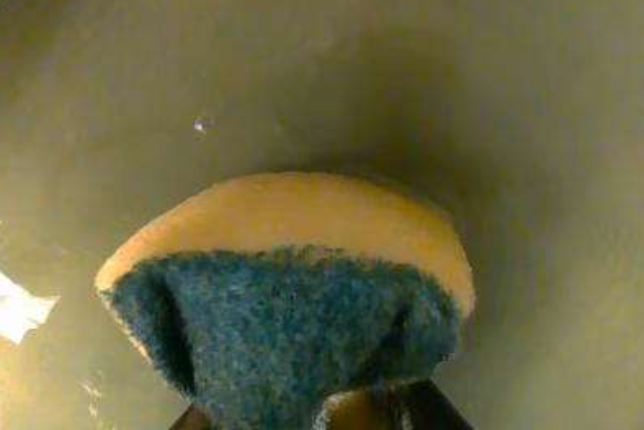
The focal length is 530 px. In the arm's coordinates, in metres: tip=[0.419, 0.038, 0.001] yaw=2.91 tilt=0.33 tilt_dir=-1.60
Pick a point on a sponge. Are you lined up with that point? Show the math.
Sponge: at (285, 291)
Going straight down, the gripper lands at: (320, 390)
Gap right in the picture ≈ -0.003 m
Gap up in the picture ≈ 0.026 m
Picture right, in the arm's axes = (cos(yaw), sin(yaw)) = (cos(2.91), sin(2.91)) = (-0.973, 0.230)
Picture up, in the arm's axes = (-sin(yaw), cos(yaw)) = (-0.230, -0.973)
Move = gap right × picture right + gap up × picture up = -0.003 × (-0.973, 0.230) + 0.026 × (-0.230, -0.973) = (-0.003, -0.026) m
New position = tip + move = (0.419, 0.038) + (-0.003, -0.026) = (0.416, 0.012) m
Distance to move = √((-0.003)² + (-0.026)²) = 0.026 m
Lined up (within 0.02 m)? 0.026 ≥ 0.02, so no
